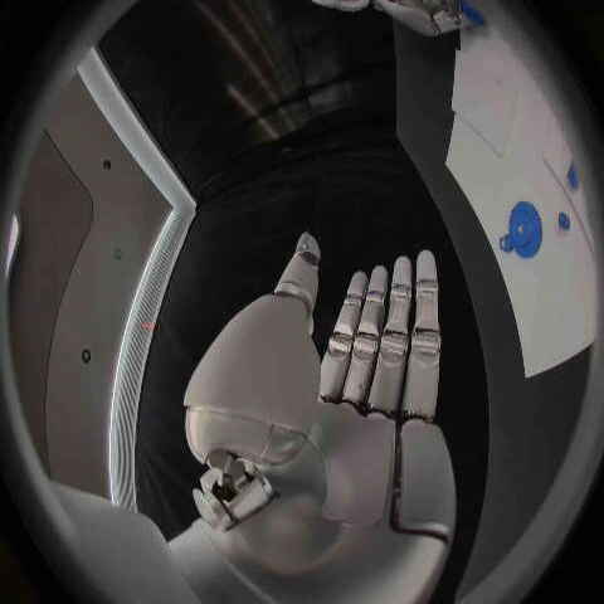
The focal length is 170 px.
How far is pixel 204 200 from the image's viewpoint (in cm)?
146.7

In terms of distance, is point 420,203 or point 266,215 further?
point 266,215

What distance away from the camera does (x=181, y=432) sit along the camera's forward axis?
684 millimetres

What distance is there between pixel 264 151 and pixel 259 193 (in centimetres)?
29.1

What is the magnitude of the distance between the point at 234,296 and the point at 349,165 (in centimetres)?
91.8

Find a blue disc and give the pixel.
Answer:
(521, 230)

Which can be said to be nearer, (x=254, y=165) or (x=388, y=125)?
(x=388, y=125)

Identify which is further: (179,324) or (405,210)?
(179,324)

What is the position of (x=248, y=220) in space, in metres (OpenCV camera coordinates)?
(-0.371, -0.431, 1.039)

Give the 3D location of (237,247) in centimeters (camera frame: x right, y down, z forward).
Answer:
(-41.9, -27.5, 98.7)

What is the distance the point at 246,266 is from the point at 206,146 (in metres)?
1.00

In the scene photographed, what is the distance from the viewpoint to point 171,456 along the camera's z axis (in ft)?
2.10

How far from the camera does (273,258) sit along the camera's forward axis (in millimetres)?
852

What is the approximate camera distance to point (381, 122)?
0.78 meters

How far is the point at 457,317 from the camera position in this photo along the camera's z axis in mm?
451

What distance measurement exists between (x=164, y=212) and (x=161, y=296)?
666 millimetres

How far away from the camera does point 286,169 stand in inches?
43.55

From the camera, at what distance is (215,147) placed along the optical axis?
1062mm
